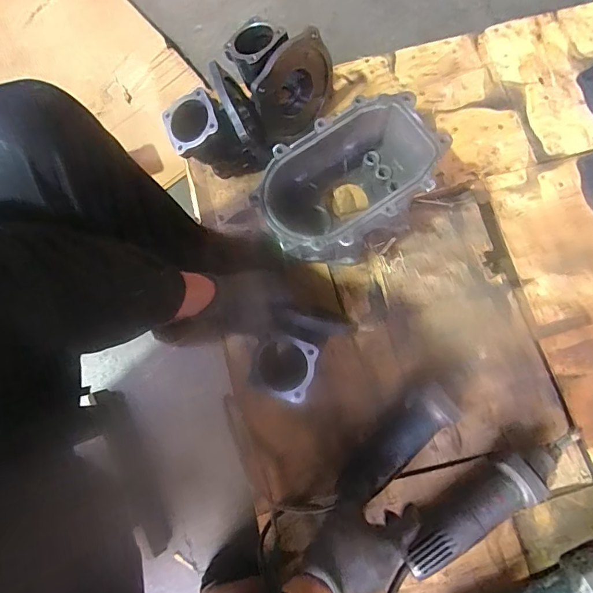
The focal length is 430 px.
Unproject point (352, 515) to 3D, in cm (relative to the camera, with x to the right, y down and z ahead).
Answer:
(7.6, 29.5, 58.3)

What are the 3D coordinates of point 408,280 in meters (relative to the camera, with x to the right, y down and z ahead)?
(0.178, -0.026, 0.684)

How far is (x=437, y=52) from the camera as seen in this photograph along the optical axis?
0.759 m

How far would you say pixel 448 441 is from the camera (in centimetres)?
62.7

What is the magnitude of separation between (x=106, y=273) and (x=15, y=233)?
7.4 cm

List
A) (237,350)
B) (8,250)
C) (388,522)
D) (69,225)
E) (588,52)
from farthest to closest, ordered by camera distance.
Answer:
(588,52) > (237,350) > (388,522) > (69,225) > (8,250)

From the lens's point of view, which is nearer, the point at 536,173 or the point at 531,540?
the point at 531,540

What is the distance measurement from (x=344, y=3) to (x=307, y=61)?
0.383m

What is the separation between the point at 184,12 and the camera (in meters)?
0.939

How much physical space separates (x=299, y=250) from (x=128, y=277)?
296 mm

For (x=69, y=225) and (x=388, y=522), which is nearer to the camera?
(x=69, y=225)

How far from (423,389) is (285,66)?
507 millimetres

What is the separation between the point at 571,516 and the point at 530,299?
0.999 feet

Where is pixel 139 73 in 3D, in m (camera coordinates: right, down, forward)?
(-0.322, -0.456, 0.886)

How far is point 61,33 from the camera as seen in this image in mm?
931

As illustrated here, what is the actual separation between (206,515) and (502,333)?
1.876 feet

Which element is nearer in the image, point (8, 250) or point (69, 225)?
point (8, 250)

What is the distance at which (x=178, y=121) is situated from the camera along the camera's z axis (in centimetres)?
68.1

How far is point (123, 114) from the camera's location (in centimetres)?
89.6

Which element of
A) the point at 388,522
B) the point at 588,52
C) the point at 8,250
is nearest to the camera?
the point at 8,250

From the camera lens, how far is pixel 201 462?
78.4 centimetres

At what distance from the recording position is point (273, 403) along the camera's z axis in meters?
0.654

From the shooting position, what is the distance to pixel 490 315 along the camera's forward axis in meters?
0.668
